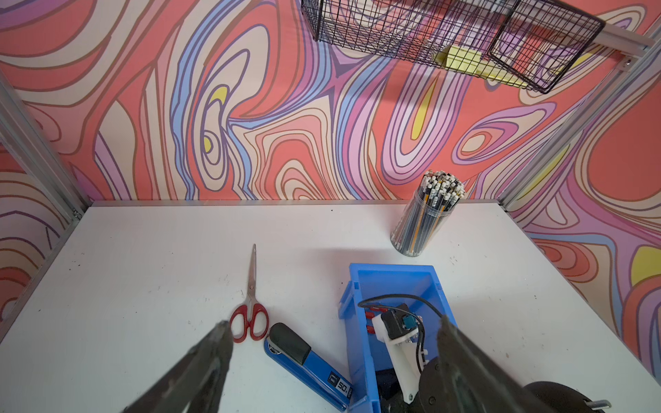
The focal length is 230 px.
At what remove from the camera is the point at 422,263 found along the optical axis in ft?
1.798

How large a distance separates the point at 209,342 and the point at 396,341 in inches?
10.51

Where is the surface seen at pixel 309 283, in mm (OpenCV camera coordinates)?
(-44, 150, 462)

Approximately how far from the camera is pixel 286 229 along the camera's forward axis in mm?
542

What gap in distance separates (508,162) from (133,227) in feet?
3.271

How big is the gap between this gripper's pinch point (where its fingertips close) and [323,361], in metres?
0.293

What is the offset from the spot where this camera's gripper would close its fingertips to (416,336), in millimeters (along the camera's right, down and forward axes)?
(112, 117, 213)

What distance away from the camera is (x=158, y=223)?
1.595ft

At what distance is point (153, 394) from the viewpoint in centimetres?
6.3

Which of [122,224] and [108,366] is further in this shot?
[122,224]

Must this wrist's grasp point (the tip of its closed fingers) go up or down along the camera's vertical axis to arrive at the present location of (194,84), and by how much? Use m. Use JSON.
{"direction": "up", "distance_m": 0.247}

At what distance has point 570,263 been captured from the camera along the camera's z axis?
653 millimetres

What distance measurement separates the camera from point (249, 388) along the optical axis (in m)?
0.335

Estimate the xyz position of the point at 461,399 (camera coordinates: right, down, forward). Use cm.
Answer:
(4.1, 5.8, 7.3)

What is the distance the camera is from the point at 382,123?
542mm

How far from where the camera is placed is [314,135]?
0.523m

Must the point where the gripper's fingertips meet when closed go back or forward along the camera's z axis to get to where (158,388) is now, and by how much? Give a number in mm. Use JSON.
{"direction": "back", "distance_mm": 30}

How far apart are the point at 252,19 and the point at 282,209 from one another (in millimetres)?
360

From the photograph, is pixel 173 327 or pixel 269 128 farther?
pixel 269 128

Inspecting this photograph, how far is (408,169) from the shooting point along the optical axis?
0.648 metres

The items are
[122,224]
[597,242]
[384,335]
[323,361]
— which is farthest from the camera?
[597,242]

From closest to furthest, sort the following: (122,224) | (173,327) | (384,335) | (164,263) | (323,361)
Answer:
(384,335)
(323,361)
(173,327)
(164,263)
(122,224)

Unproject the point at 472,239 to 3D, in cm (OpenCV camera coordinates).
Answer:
(39.0, 9.3, 63.7)

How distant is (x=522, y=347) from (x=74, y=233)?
0.889 m

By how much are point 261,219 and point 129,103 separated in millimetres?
309

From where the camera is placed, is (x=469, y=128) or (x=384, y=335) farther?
(x=469, y=128)

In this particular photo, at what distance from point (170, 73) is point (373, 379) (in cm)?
52.8
